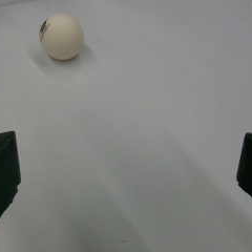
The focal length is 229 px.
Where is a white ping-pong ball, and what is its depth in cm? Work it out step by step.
Location: (62, 36)
Edges: (61, 14), (61, 60)
Span in pixels = 60 - 14 = 46 px
Physical span ≈ 3.9 cm
Distance = focal length · physical span / span in pixels = 229 · 3.9 / 46 = 19.4 cm
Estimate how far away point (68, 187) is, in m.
0.153
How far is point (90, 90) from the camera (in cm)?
20.2
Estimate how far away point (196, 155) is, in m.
0.178
